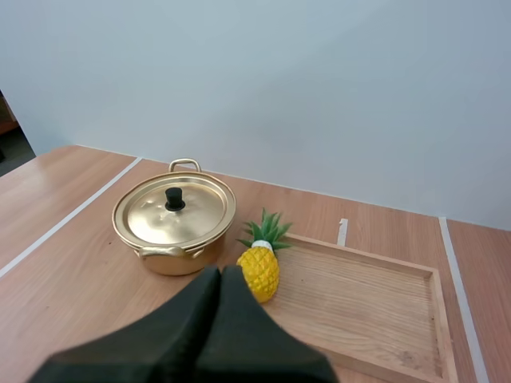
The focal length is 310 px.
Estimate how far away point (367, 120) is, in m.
0.485
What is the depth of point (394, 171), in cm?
52.2
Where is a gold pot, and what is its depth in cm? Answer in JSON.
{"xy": [176, 215], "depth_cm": 41.7}
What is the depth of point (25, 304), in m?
0.391
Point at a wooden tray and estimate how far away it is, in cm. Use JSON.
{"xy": [368, 309], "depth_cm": 38.5}
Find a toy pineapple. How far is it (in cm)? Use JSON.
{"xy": [258, 262], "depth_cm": 36.7}
